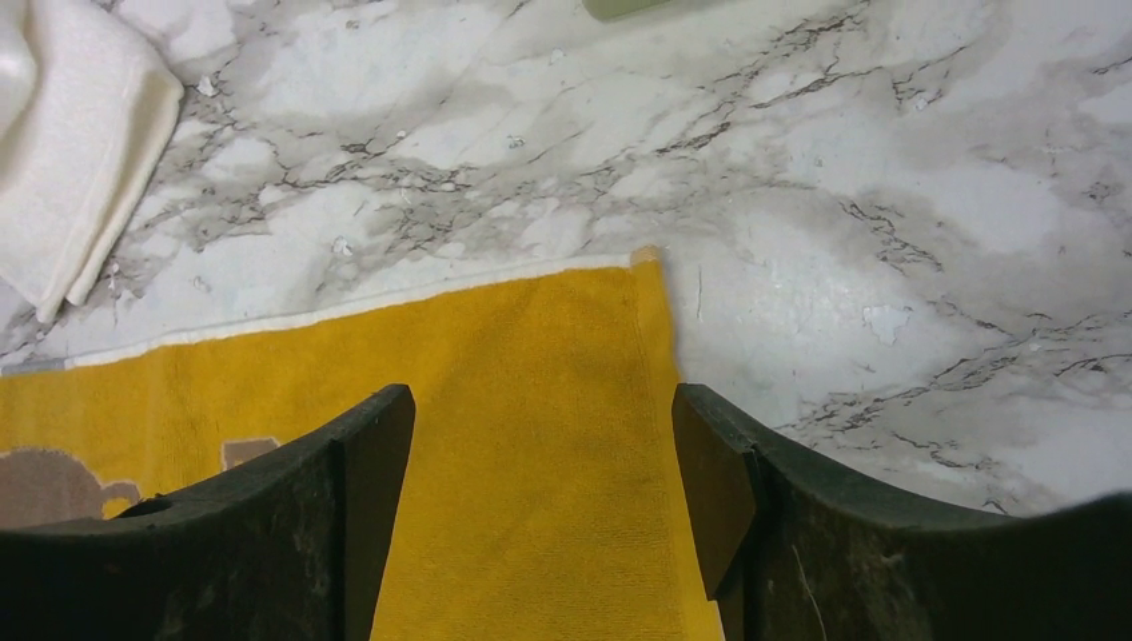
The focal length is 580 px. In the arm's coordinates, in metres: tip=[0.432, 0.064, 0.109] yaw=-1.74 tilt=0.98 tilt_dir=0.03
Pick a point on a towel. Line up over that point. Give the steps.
Towel: at (84, 140)
Going straight down, the gripper lands at: (613, 385)
Offset right in the picture ≈ -0.282 m
Offset up in the picture ≈ 0.130 m
Picture right, in the arm's axes = (cos(yaw), sin(yaw)) = (cos(-1.74), sin(-1.74)) = (-0.168, -0.986)
Picture up, in the arm's axes = (-sin(yaw), cos(yaw)) = (0.986, -0.168)
Move = offset right × picture right + offset up × picture up = -0.282 × (-0.168, -0.986) + 0.130 × (0.986, -0.168) = (0.176, 0.256) m
Goal = tip + move = (0.432, 0.064) + (0.176, 0.256) = (0.608, 0.320) m
Length of the move = √(0.176² + 0.256²) = 0.311 m
Lined up to begin with (within 0.02 m)? 0.311 ≥ 0.02, so no
